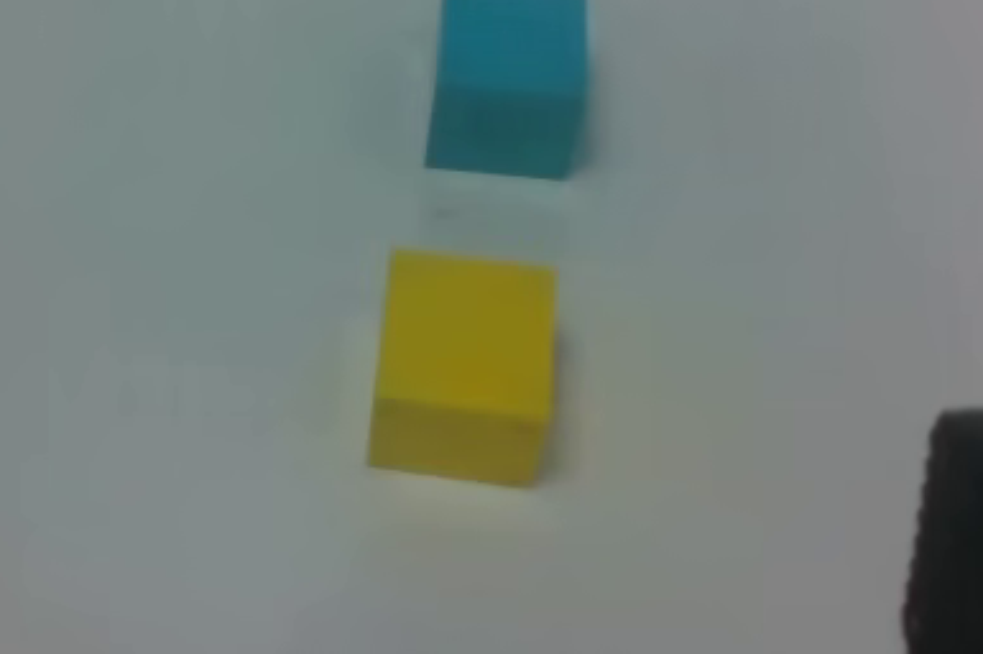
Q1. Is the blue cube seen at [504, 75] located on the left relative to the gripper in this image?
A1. No.

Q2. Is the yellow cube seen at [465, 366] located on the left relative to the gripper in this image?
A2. No.

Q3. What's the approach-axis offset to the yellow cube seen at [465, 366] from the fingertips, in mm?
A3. Still 203mm.

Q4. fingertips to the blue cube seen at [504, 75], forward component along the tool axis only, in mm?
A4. It's 276mm.

